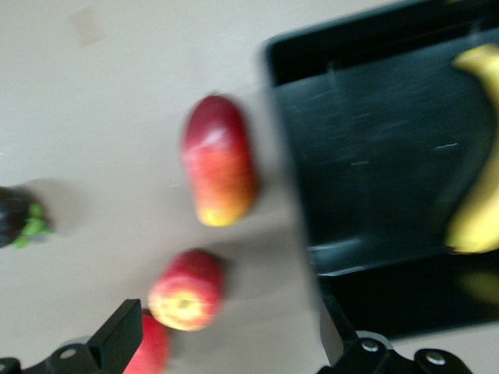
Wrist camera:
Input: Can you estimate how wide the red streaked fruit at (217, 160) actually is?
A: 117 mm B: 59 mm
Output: B: 59 mm
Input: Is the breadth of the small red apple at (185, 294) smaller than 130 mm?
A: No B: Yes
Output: B: Yes
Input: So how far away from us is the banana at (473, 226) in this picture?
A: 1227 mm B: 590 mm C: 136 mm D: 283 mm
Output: D: 283 mm
